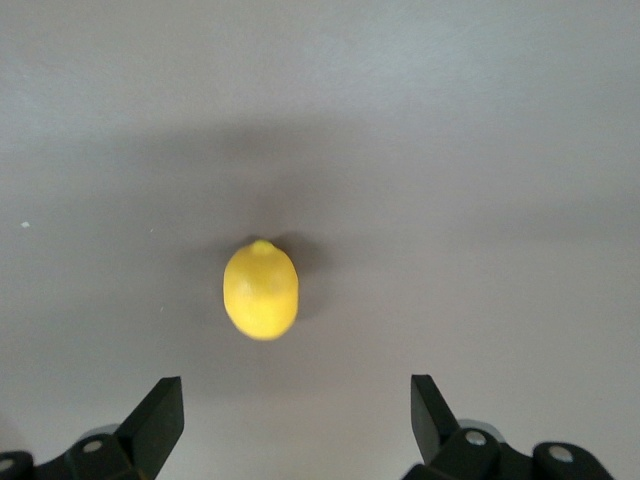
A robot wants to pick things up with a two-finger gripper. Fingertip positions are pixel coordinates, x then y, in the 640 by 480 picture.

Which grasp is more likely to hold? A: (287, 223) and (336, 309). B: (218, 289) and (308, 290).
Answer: B

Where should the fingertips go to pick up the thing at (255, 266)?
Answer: [[216, 285], [310, 288]]

